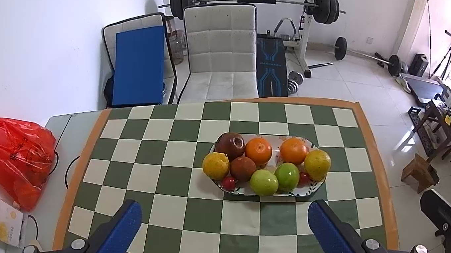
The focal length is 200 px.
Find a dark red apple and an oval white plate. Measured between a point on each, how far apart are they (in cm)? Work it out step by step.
Dark red apple: pixel (230, 144), depth: about 44.1 cm
Oval white plate: pixel (317, 185), depth: about 41.4 cm
Gap in the image plane: about 21.7 cm
Depth gap = 44.1 - 41.4 = 2.7 cm
Straight-line distance = sqrt(gap in the image plane^2 + depth gap^2) = sqrt(21.7^2 + 2.7^2) = 21.9 cm
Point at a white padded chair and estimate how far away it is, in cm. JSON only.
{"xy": [222, 56], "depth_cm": 113.8}
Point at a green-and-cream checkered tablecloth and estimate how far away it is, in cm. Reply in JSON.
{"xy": [189, 215], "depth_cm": 42.2}
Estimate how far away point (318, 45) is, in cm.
215.6
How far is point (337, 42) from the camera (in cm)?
197.9
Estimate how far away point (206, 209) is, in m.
0.429
